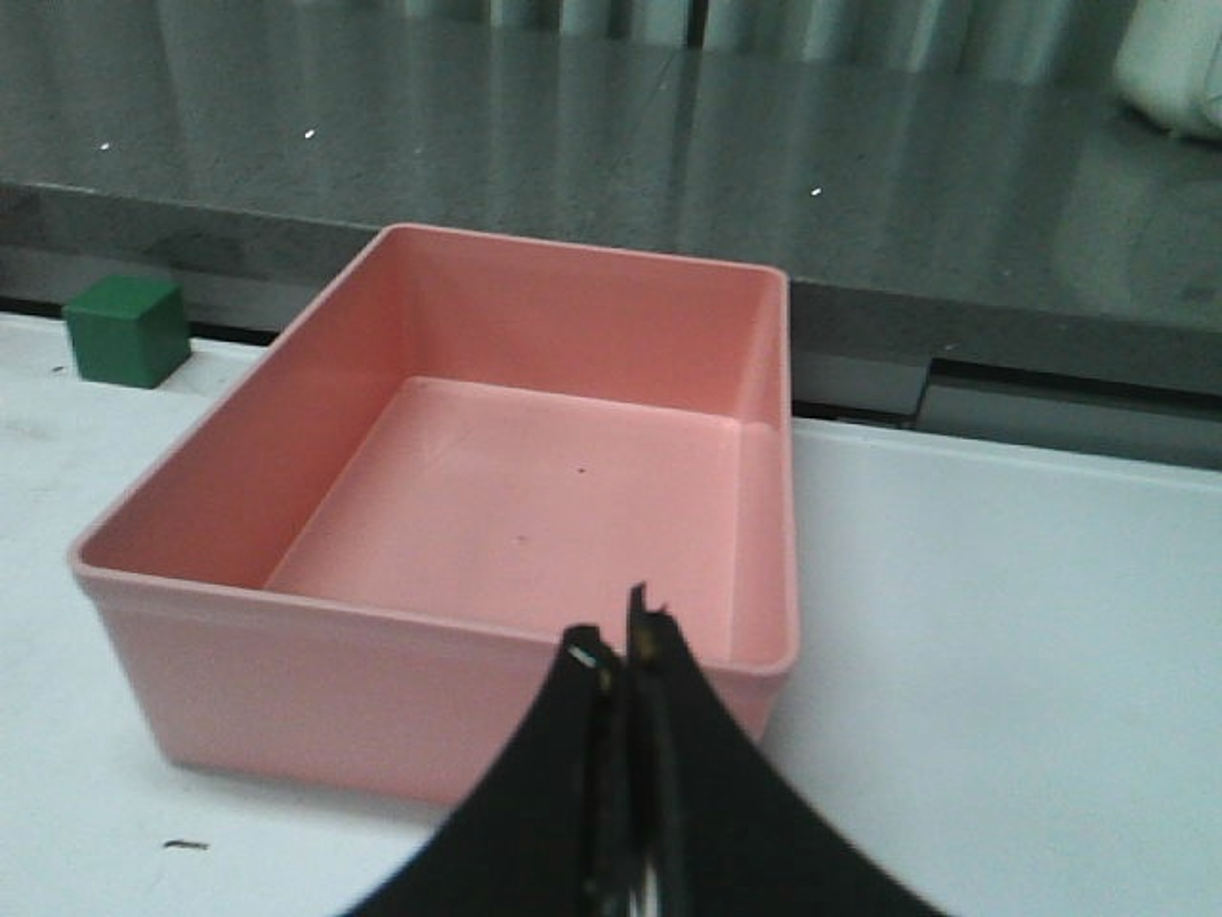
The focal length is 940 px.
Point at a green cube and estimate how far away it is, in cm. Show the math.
Pixel: (128, 333)
Edges: (115, 275), (139, 387)
Apparent span = √((139 − 115)² + (387 − 275)²) = 115 px
Physical span ≈ 7.3 cm
Distance from the camera = focal length × physical span / apparent span = 940 × 7.3 / 115 = 59.7 cm
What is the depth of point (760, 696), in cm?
29.1
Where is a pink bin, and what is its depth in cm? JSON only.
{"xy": [503, 430], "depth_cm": 56.3}
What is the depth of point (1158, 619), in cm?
47.3
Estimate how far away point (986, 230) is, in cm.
64.7
